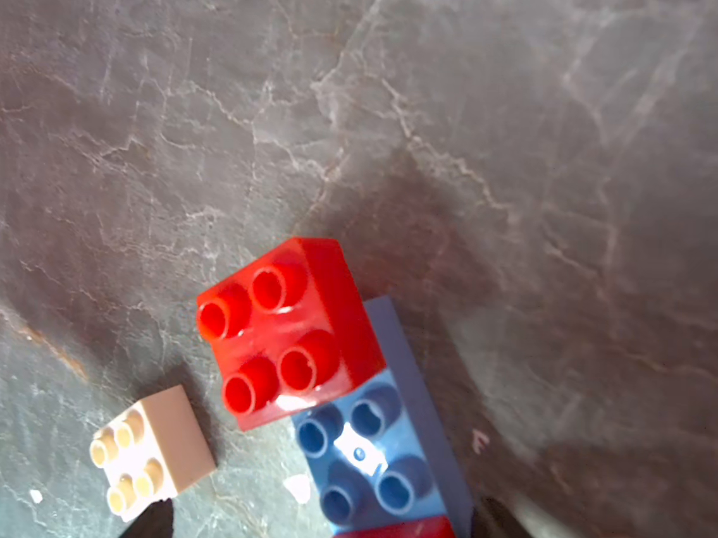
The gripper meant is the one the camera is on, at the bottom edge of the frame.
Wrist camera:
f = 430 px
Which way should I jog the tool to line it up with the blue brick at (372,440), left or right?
right
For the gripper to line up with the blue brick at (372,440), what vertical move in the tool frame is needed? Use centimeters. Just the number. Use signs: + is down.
-1.3
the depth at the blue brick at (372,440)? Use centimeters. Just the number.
10.0
